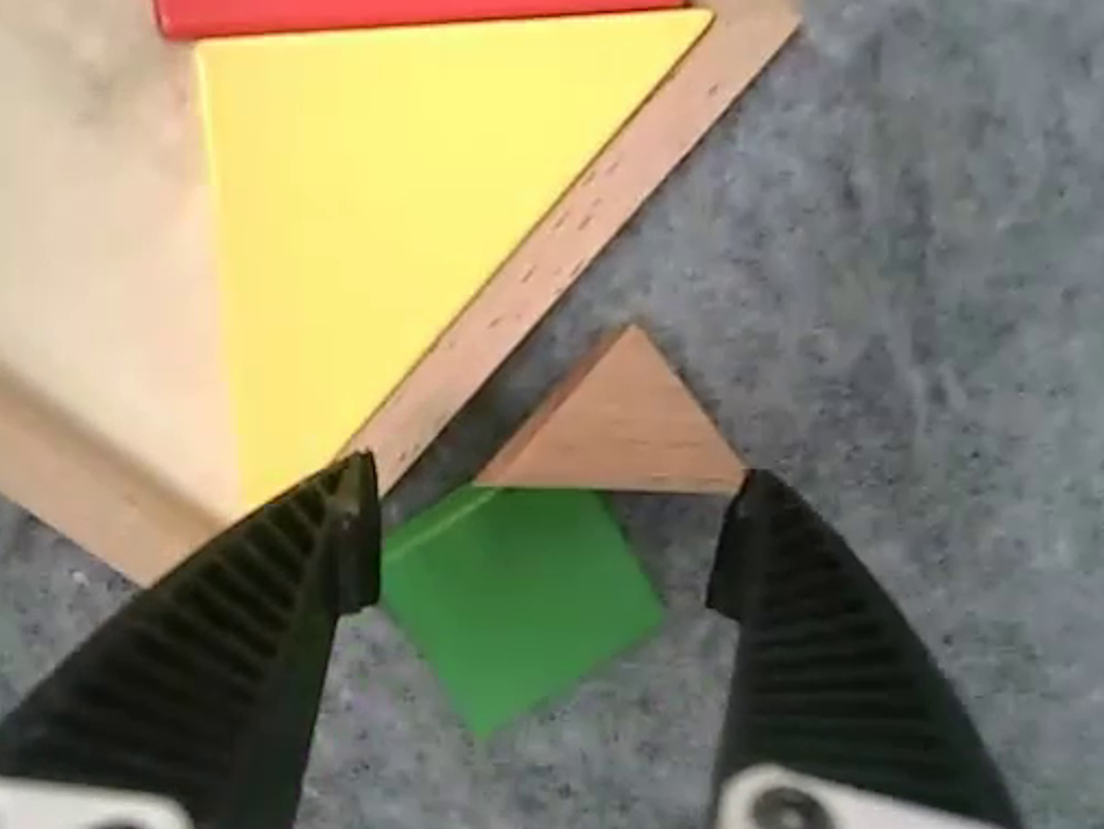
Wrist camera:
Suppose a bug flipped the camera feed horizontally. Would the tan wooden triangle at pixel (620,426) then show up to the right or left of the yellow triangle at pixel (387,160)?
left
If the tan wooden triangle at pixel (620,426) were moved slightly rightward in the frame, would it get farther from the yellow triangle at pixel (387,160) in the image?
yes
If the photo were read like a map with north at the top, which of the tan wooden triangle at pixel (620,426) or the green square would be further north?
the tan wooden triangle
